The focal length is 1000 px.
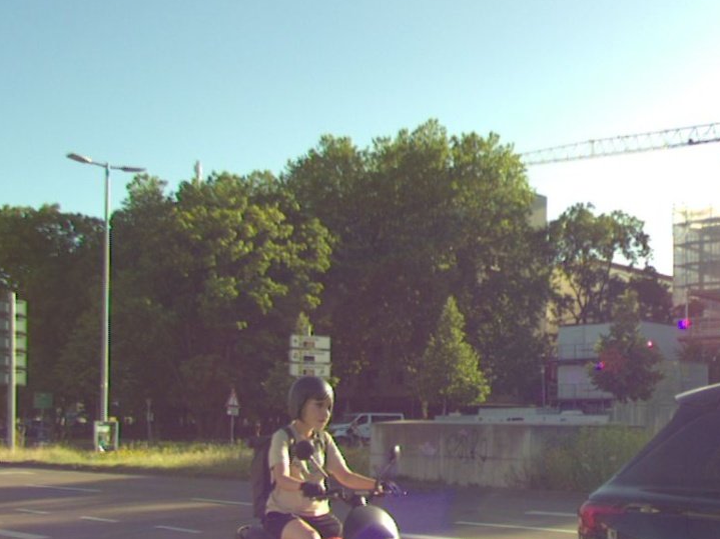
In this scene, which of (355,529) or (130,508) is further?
(130,508)

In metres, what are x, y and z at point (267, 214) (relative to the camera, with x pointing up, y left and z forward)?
(3.35, 5.80, 67.44)

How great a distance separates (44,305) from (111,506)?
2673 inches

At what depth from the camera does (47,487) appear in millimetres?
21631

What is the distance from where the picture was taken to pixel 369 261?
3132 inches

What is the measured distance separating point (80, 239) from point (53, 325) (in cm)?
706

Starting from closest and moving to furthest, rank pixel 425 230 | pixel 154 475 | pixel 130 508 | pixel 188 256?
pixel 130 508 → pixel 154 475 → pixel 188 256 → pixel 425 230

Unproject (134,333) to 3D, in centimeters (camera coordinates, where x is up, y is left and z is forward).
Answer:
(-390, 1340, 6268)

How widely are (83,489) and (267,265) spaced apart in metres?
43.3

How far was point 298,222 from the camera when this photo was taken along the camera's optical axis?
71485 millimetres

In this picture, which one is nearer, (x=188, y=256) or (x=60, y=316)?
(x=188, y=256)

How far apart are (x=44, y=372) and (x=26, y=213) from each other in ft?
51.6

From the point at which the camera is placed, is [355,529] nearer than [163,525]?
Yes

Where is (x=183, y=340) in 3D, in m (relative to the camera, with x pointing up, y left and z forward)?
(-4.59, 11.15, 66.22)

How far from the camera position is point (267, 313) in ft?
212

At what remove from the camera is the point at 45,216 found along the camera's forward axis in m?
80.4

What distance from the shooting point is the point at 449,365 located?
133ft

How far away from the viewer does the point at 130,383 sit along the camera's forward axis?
7017 centimetres

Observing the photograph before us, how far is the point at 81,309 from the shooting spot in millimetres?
79747

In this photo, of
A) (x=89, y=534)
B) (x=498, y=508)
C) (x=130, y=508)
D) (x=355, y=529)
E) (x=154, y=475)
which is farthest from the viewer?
(x=154, y=475)

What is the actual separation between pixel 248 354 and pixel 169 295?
15.3 metres

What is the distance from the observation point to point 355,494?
5428mm

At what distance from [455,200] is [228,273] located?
21.4 metres
